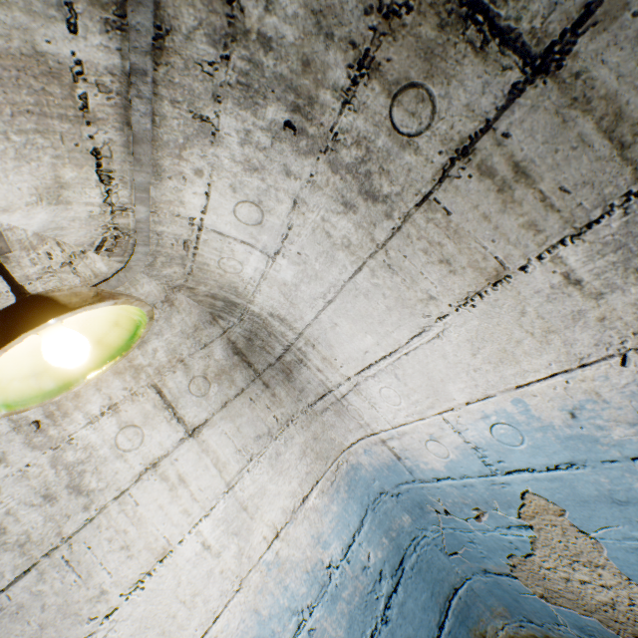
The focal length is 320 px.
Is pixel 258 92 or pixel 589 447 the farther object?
pixel 589 447

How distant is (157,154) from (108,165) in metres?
0.15

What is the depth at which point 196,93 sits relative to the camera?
0.87 metres

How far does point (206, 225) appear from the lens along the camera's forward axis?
1290mm

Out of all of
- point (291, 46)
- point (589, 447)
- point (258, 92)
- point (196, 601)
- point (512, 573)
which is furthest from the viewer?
point (512, 573)

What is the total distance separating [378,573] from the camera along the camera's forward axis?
170 cm

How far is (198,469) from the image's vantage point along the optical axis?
1569 millimetres

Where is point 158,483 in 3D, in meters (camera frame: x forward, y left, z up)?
(1.47, 0.74, -0.76)

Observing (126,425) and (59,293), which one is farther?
(126,425)

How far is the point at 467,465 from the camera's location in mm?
1420

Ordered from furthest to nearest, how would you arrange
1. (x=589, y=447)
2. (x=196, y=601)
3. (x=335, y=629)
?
(x=335, y=629), (x=196, y=601), (x=589, y=447)

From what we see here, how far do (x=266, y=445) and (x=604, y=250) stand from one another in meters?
1.64

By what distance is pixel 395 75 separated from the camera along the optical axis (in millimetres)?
779

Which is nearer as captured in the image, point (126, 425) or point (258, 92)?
point (258, 92)

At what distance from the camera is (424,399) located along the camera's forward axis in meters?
1.38

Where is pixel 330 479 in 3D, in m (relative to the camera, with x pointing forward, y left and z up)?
(1.82, -0.07, -0.92)

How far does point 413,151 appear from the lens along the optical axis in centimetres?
87

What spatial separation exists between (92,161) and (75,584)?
1532 mm

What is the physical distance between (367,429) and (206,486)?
34.2 inches

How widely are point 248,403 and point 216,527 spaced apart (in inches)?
23.6

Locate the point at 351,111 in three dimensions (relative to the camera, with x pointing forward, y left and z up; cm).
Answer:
(87, -9, 56)

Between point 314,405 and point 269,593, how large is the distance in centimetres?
89

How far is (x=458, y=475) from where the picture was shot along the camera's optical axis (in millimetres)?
1492
